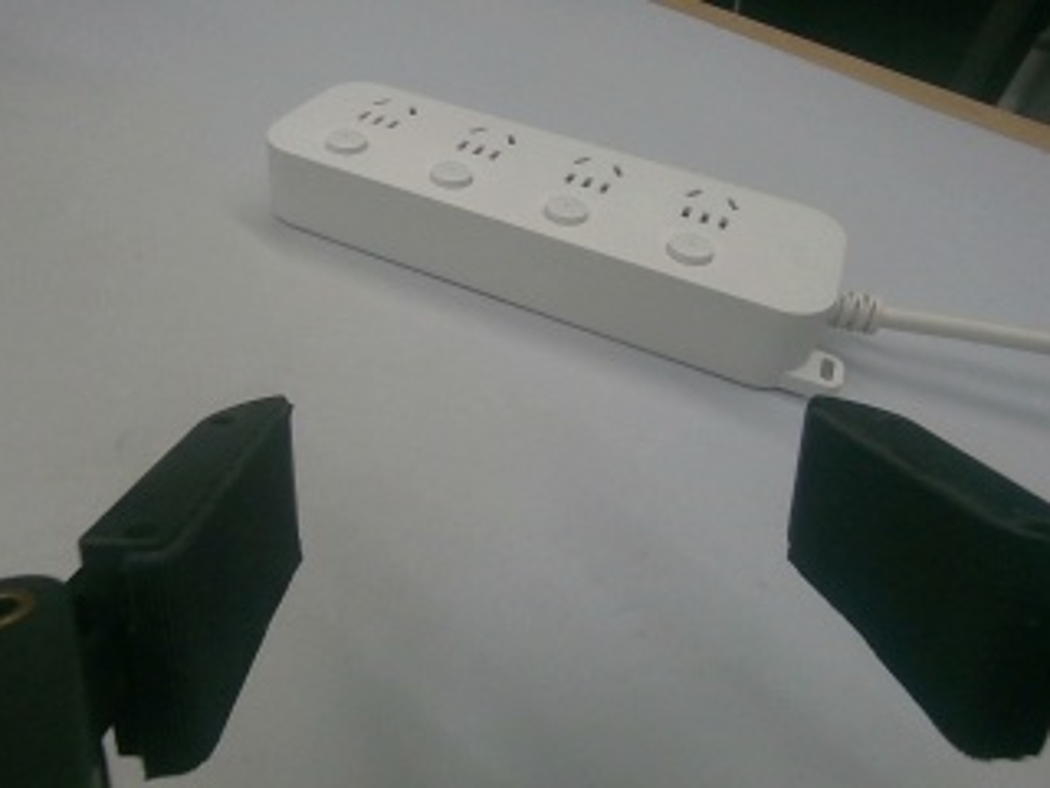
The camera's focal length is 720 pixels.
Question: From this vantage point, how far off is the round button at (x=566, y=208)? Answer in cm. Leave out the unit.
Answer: 23.5

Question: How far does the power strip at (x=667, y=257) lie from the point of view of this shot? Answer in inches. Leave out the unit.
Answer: 8.8

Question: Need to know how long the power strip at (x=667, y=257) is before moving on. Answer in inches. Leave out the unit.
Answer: 7.8

